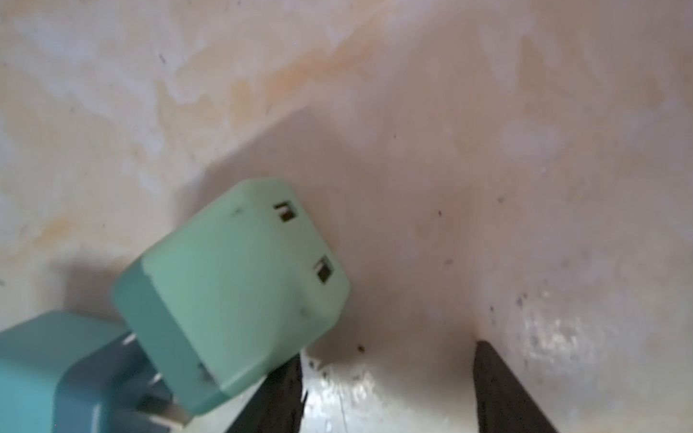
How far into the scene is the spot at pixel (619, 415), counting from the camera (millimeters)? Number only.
91
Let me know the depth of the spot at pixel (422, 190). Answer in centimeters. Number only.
9.3
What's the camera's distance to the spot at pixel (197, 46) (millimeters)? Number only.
100
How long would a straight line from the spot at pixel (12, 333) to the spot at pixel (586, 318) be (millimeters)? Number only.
165
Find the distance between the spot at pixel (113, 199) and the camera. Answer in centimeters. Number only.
11.6
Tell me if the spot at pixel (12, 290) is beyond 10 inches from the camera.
Nope.
